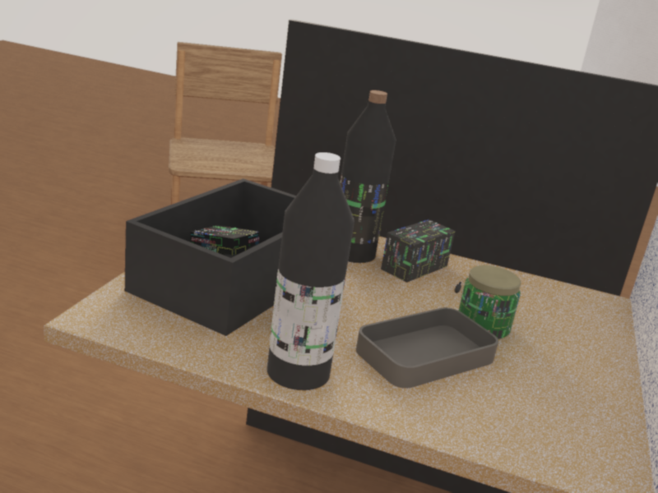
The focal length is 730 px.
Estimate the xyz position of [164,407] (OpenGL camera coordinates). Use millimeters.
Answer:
(-483, -474, -2133)

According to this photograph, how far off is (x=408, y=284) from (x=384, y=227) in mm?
470

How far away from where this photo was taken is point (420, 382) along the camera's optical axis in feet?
3.323

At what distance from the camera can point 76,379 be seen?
7.229 ft

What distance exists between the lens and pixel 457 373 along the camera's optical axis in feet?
3.455

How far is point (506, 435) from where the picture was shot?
93.7cm

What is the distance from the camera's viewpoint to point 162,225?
116.2cm

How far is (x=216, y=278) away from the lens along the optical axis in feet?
3.412

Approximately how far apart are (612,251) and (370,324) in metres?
0.776

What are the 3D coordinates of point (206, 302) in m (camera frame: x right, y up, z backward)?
(-0.179, -0.082, -1.064)

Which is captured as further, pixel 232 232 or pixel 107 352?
pixel 232 232

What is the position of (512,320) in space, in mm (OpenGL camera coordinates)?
(291, -118, -1156)

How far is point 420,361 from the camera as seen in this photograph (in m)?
1.065

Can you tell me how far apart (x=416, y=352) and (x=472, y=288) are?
14.3 centimetres

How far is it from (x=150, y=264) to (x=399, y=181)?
0.768m

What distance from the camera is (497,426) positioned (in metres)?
0.952

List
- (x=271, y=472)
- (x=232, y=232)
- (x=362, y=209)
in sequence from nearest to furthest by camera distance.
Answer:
(x=232, y=232), (x=362, y=209), (x=271, y=472)

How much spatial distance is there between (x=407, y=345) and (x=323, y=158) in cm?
36.7

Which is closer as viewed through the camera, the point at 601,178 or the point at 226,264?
the point at 226,264

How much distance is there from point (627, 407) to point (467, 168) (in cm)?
74.1

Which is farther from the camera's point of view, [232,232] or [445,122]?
[445,122]

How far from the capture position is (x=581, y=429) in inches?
38.18

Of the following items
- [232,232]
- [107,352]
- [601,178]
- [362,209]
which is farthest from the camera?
[601,178]
